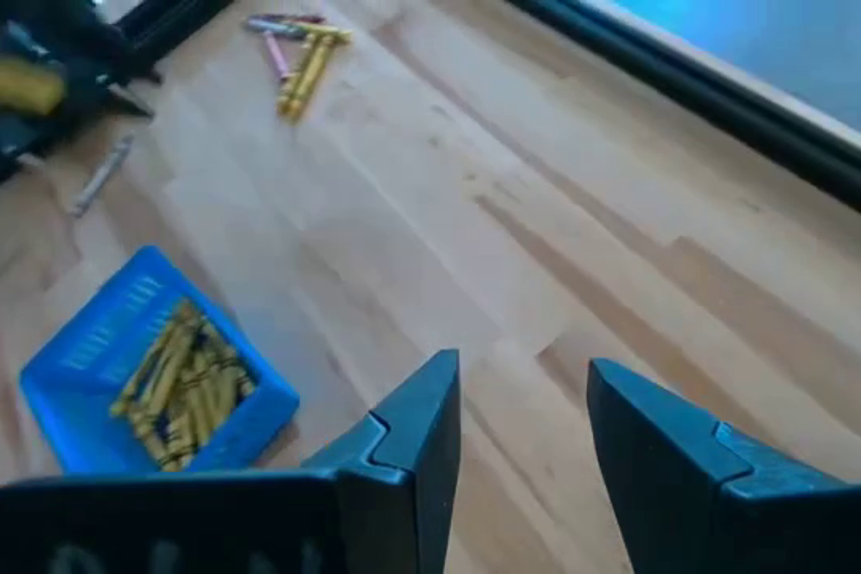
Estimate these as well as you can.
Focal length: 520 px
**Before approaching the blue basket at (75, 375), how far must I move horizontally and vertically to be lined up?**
You'd go 28.1cm left and 11.6cm down.

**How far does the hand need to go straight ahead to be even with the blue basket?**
19.8cm along the approach axis.

